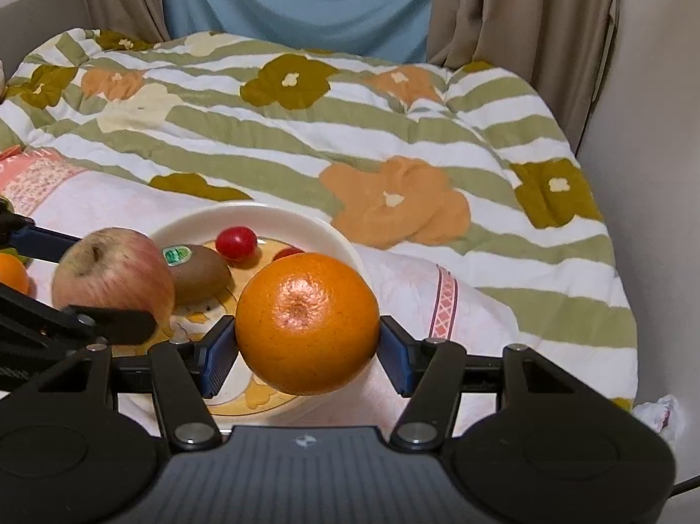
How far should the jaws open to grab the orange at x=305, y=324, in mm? Something like 50 millimeters.
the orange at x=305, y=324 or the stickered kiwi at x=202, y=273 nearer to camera The orange, by the look of it.
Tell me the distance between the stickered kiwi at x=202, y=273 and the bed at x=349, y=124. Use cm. approx 59.6 centimeters
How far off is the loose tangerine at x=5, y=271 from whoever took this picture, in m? Depth: 0.257 meters.
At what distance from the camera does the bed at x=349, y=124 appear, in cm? Close to 77.5 centimeters.
